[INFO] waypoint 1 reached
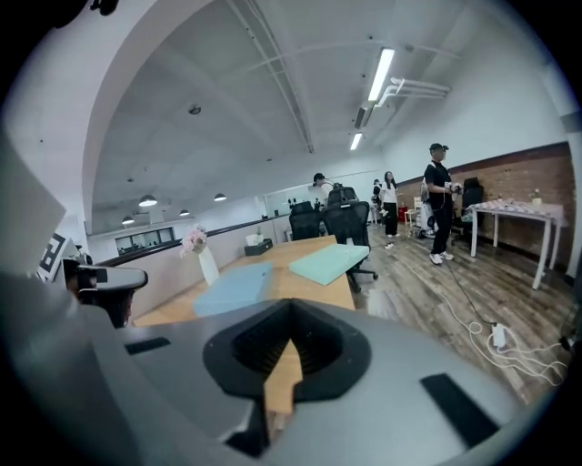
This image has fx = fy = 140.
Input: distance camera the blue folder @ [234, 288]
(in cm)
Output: 44 centimeters
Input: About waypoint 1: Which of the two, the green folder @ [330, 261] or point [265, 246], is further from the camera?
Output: Point [265, 246]
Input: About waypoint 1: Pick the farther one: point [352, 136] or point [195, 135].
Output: Point [352, 136]
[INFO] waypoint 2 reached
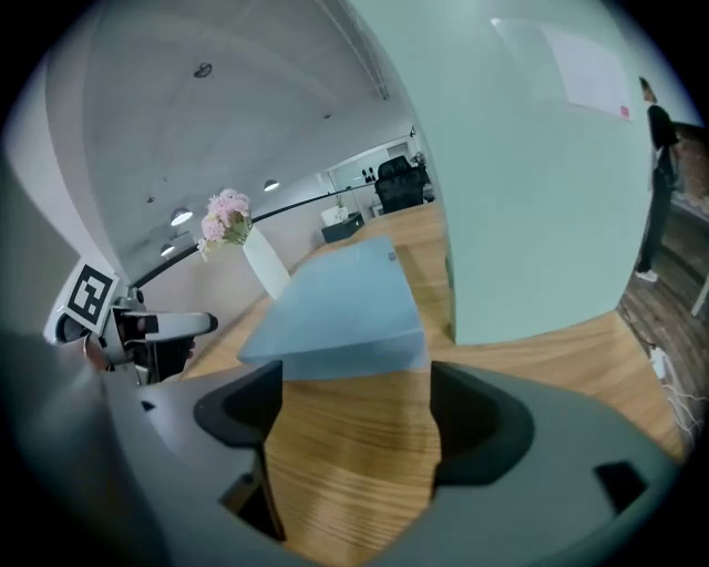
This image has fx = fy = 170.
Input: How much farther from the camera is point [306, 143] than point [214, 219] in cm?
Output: 419 centimeters
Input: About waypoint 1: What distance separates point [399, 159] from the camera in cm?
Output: 354 centimeters
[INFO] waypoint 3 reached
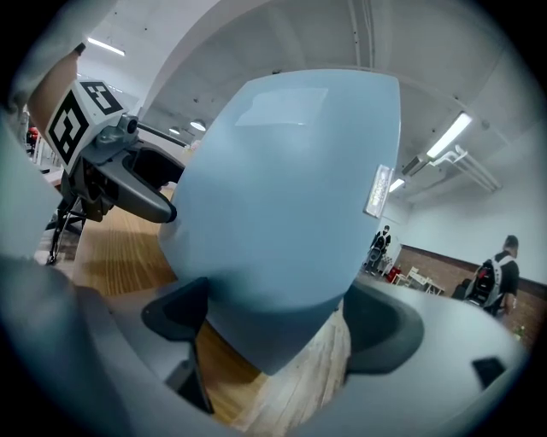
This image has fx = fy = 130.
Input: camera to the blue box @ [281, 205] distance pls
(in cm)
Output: 7 centimeters
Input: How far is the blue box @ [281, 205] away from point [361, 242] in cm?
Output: 5 centimeters
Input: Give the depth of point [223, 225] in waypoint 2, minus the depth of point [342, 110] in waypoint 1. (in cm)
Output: -253 centimeters
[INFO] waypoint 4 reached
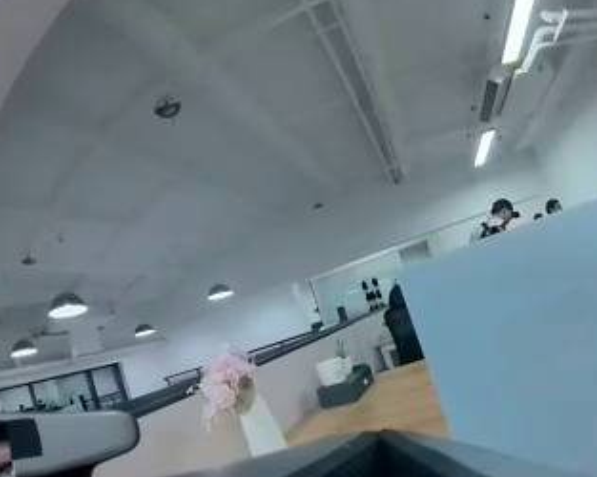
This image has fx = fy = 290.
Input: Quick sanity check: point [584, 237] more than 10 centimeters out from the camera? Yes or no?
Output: Yes
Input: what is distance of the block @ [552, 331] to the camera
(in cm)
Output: 16 centimeters
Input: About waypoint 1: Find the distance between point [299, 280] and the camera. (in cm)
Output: 54 centimeters
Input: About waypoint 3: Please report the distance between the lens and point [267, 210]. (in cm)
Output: 8 centimeters
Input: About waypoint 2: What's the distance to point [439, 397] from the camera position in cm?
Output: 7 centimeters
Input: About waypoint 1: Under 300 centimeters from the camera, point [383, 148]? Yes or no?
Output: No
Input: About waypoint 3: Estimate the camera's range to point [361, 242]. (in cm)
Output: 5 centimeters
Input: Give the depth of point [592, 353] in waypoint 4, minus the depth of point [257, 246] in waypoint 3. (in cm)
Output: 7 centimeters
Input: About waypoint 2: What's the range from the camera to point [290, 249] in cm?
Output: 73 centimeters
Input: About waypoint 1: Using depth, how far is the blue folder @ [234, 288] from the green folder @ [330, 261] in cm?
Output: 39 centimeters
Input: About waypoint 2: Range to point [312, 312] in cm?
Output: 22 centimeters
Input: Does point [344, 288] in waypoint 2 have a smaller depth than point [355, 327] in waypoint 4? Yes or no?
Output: Yes
